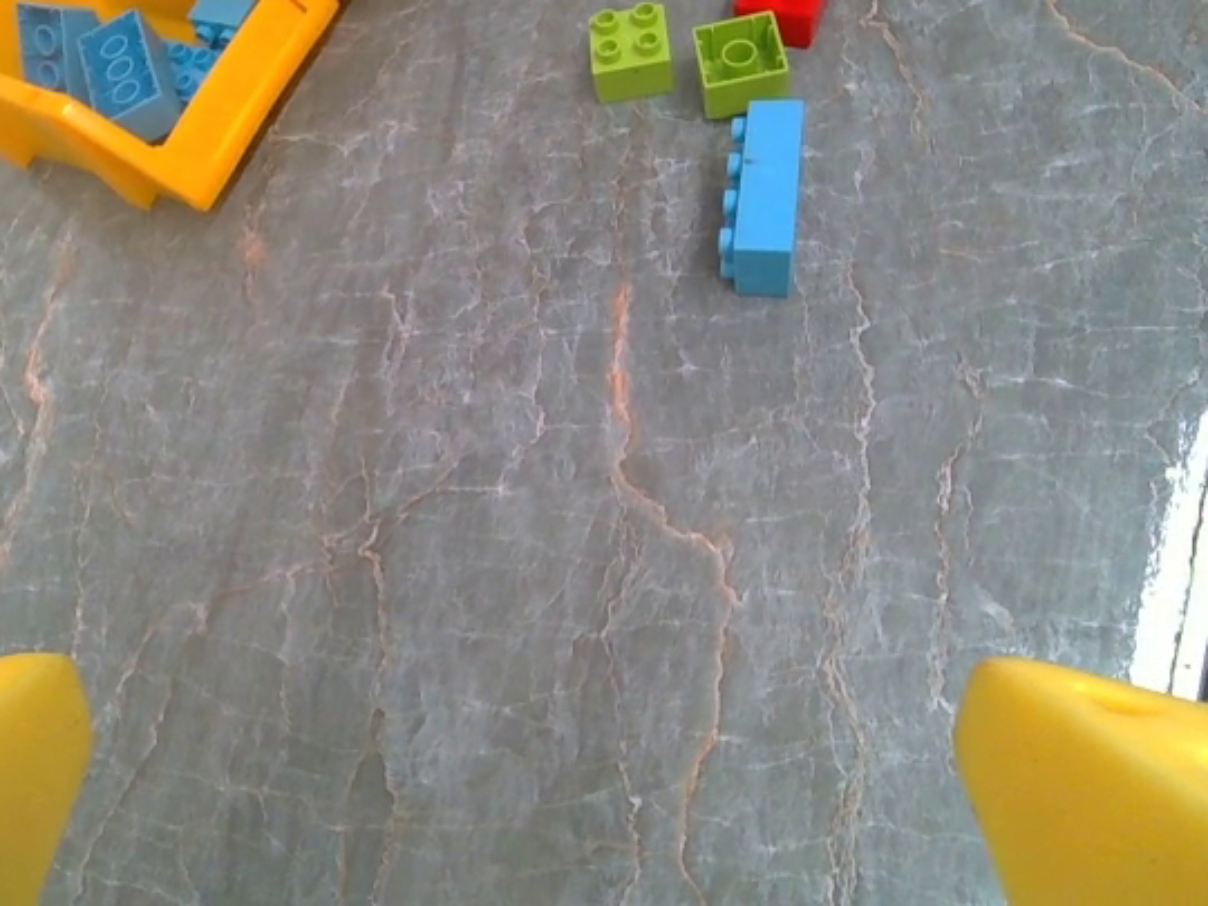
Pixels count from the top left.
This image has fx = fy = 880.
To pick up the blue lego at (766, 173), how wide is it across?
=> Approximately 2.6 centimetres
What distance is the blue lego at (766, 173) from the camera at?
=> Approximately 30.4 centimetres
